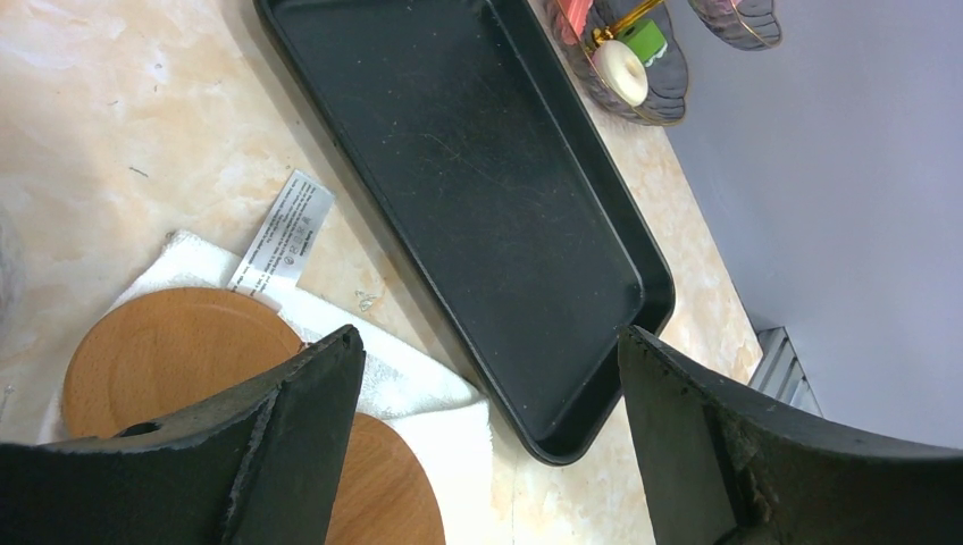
1. Should the operator aim the camera further right or left to push the grey speckled sweet at (11, 260) out of the frame sooner?
right
2. Assuming grippers parked at each side edge of the image and the closer one picks things up, will the left gripper pick up the grey speckled sweet at (11, 260)?
yes
